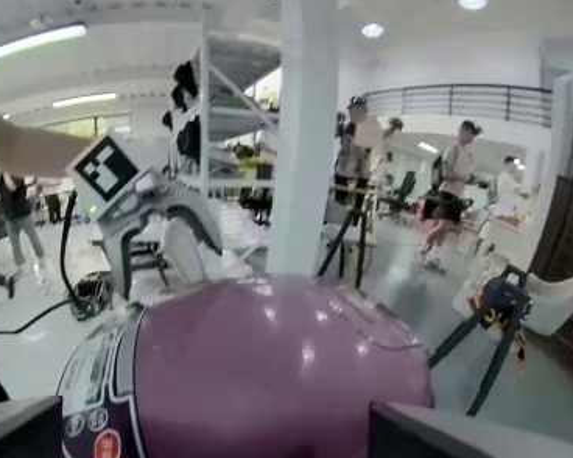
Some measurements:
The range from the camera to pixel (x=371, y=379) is 6 in.
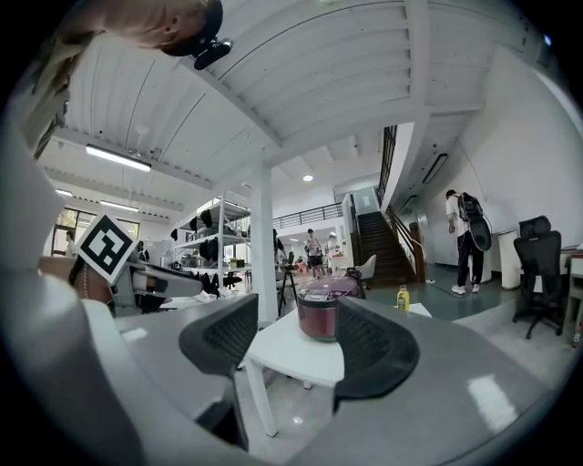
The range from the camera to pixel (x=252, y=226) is 72 in.
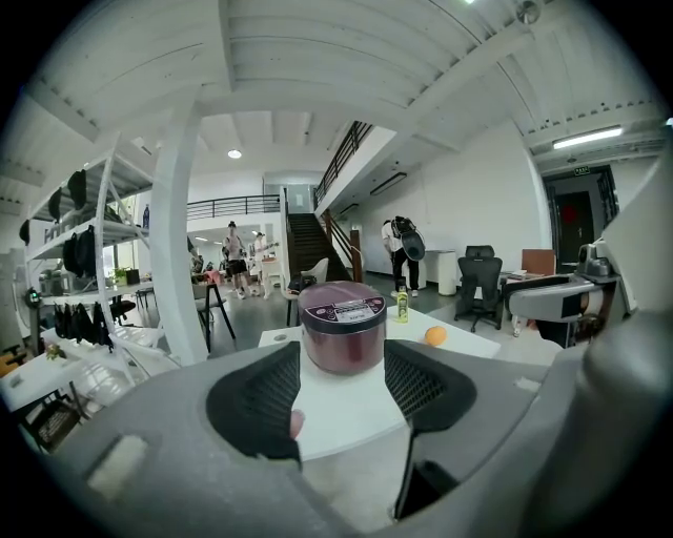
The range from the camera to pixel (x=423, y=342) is 20 in.
